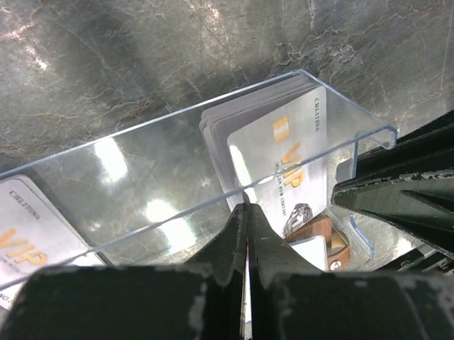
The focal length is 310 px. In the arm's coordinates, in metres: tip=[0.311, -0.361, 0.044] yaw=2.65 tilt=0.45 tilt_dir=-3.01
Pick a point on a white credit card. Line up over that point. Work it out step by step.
White credit card: pixel (12, 235)
Going straight down, the gripper lands at: (227, 172)
Error right in the picture ≈ -0.107 m
Error up in the picture ≈ -0.005 m
Picture right, in the arm's axes = (cos(yaw), sin(yaw)) = (cos(2.65), sin(2.65)) = (-0.882, 0.472)
Picture up, in the arm's axes = (-sin(yaw), cos(yaw)) = (-0.472, -0.882)
Move = error right × picture right + error up × picture up = -0.107 × (-0.882, 0.472) + (-0.005) × (-0.472, -0.882) = (0.097, -0.046) m
Target = tip + move = (0.311, -0.361) + (0.097, -0.046) = (0.408, -0.407) m
Length of the move = √(0.097² + (-0.046)²) = 0.107 m
Lined up before moving (within 0.02 m)? 0.107 ≥ 0.02, so no
